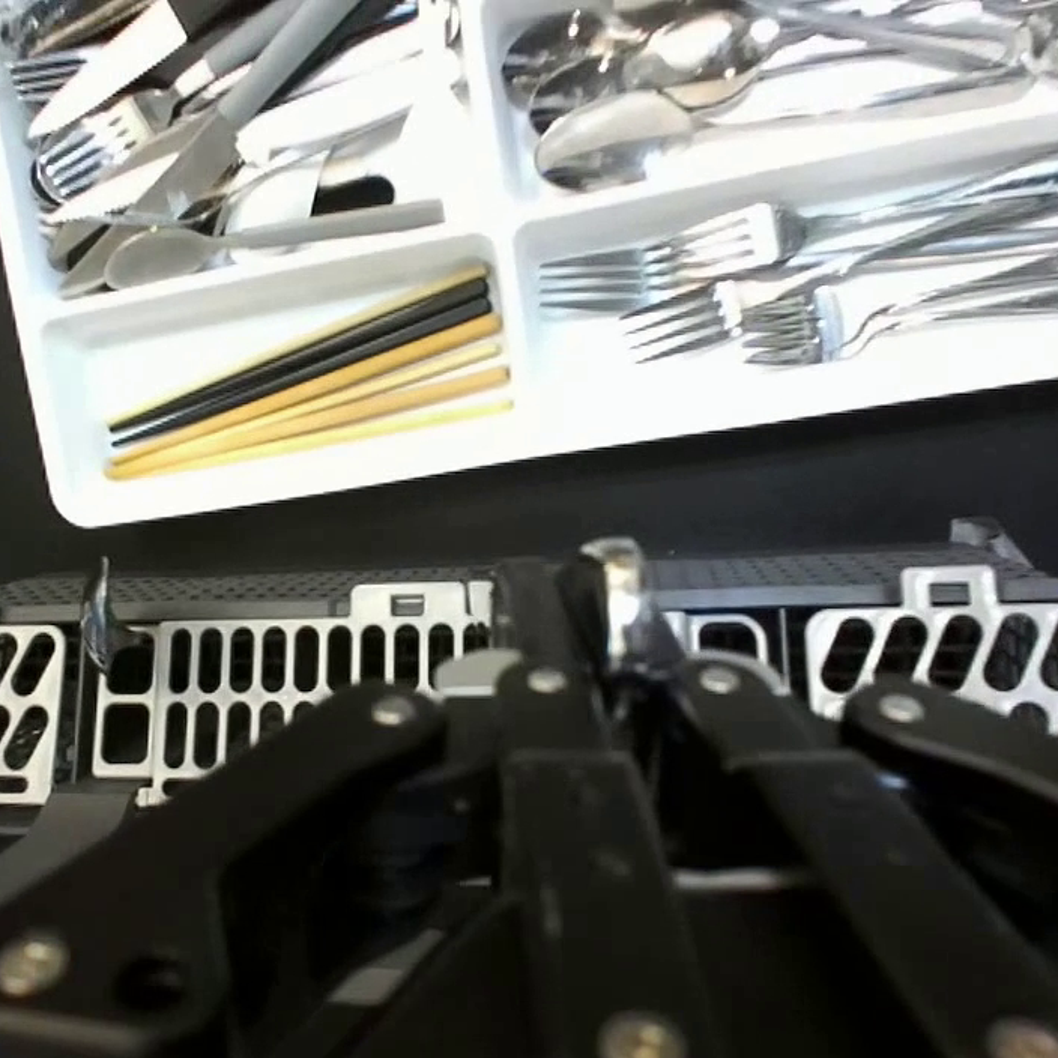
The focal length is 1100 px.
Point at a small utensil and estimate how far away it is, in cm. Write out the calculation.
Pixel: (167, 253)
Edges: (106, 266), (424, 200)
Apparent size = sqrt((424 - 106)^2 + (266 - 200)^2) = 325 px
Physical size: about 14.5 cm
Depth = focal length * physical size / apparent size = 1100 * 14.5 / 325 = 49.1 cm
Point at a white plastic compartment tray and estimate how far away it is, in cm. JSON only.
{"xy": [120, 347], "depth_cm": 53.2}
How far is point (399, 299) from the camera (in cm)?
49.9
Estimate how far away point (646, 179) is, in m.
0.46
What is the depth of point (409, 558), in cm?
52.4
